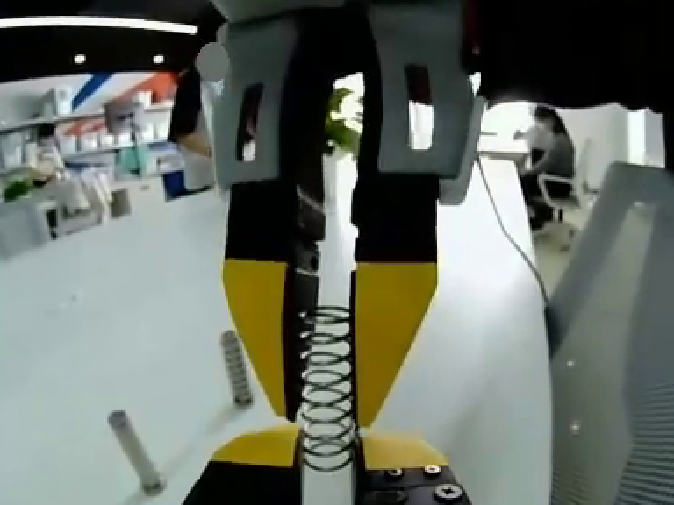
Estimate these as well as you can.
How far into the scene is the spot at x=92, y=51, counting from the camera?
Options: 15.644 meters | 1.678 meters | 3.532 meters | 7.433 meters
3.532 meters
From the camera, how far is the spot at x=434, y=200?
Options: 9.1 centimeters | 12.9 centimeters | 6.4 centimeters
9.1 centimeters
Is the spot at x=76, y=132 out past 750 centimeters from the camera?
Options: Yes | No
No
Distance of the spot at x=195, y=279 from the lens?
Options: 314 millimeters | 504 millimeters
504 millimeters
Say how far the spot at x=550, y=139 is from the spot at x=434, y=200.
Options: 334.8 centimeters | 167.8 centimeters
334.8 centimeters
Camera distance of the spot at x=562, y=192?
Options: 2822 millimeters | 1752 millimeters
2822 millimeters
